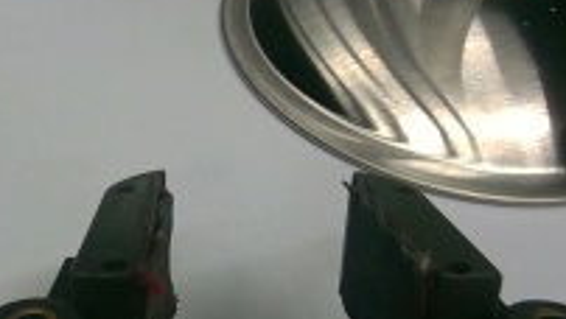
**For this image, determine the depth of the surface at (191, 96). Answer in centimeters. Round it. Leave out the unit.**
17

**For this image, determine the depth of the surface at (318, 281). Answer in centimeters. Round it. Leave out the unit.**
13

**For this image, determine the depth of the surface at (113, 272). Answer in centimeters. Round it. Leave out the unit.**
6

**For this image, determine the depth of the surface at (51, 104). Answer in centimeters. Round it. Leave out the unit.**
16

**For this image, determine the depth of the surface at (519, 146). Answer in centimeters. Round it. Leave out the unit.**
17

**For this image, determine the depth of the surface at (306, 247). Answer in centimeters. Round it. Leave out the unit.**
14

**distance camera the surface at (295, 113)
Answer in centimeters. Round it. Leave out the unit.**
17

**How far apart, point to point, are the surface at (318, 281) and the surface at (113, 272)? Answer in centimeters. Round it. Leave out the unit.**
8

